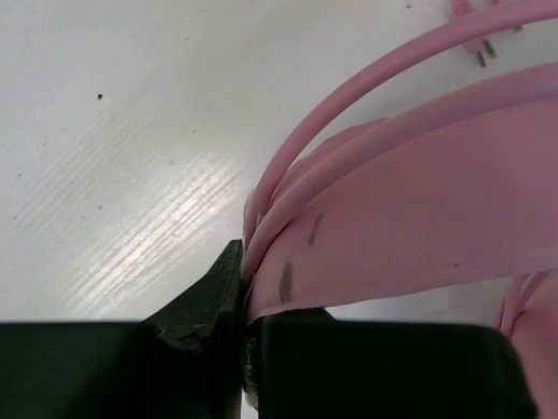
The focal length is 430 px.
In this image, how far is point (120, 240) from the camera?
10.88 inches

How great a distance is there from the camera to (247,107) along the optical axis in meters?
0.271

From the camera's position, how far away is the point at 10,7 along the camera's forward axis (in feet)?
0.858

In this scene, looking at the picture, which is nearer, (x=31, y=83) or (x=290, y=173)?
(x=290, y=173)

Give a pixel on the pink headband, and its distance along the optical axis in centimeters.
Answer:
(437, 215), 8.3 centimeters

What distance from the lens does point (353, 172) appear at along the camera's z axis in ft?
0.320

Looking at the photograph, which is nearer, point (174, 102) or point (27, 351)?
point (27, 351)

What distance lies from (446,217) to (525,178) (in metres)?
0.016

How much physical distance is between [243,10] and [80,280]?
8.04 inches

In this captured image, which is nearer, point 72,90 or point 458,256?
point 458,256

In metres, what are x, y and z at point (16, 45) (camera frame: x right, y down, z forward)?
(-0.166, -0.104, 0.264)

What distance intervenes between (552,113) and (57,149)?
0.272 m

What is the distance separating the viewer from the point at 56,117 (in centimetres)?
26.8

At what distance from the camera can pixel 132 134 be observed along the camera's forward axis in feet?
0.888

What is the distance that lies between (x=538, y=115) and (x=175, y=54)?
0.761ft

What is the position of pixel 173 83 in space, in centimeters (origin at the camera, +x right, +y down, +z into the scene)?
(-6.7, -8.0, 26.9)

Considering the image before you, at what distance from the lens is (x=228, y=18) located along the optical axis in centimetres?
26.6

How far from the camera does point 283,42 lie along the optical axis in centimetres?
26.8
